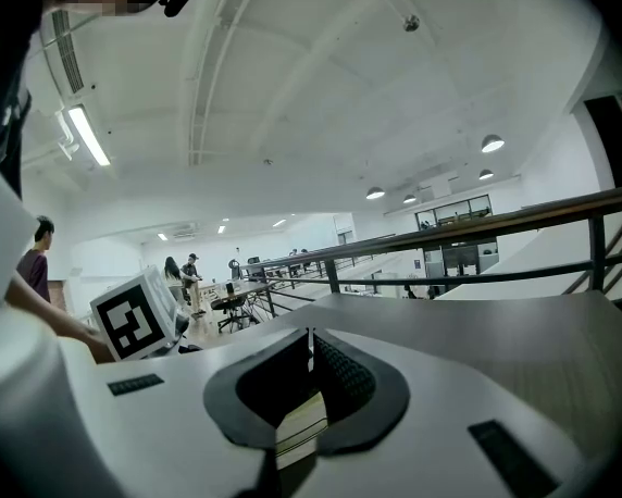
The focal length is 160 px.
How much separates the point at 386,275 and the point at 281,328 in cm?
779.6

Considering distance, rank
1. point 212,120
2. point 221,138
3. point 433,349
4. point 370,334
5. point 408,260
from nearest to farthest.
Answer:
point 433,349 → point 370,334 → point 212,120 → point 221,138 → point 408,260

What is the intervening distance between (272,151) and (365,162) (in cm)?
294.6

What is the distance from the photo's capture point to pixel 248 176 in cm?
364.6

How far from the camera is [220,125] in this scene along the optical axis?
2.401 m

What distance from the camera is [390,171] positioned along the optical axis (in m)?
5.138

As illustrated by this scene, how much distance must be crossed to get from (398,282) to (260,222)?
18.212 ft

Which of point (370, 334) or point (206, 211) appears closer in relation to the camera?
point (370, 334)

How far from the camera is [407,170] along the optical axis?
5117 mm

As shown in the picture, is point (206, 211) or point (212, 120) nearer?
point (212, 120)

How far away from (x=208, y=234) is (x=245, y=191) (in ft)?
10.846

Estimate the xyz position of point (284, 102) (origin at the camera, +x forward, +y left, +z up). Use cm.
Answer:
(227.9, 45.5, 253.6)

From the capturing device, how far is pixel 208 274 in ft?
18.788

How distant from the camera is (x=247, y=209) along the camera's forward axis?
3.713m

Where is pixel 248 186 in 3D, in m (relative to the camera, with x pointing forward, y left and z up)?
(3.671, 1.498, 1.504)

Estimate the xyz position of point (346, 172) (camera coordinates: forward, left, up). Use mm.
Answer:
(5055, -1160, 2514)

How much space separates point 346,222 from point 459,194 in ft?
14.472

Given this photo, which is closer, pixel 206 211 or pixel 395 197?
pixel 206 211

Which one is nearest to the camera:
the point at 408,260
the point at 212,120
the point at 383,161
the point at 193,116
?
the point at 193,116

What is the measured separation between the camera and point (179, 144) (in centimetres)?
223.0

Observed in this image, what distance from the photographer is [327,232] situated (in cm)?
537.5

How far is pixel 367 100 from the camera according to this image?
246.5 cm

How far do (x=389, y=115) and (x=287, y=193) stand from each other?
309.0 cm
